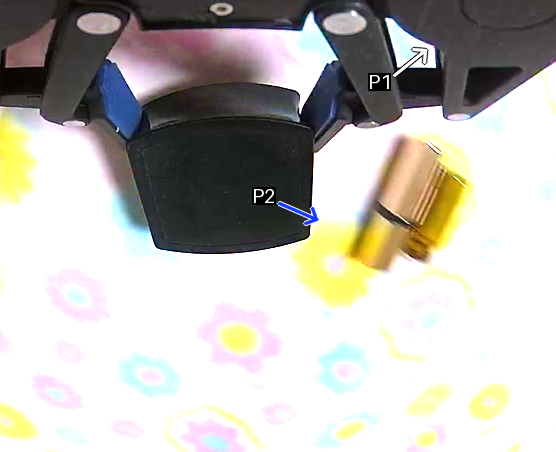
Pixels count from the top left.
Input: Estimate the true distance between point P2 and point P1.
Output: 0.099 metres
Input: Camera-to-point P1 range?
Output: 0.176 metres
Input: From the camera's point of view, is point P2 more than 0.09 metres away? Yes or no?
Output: yes
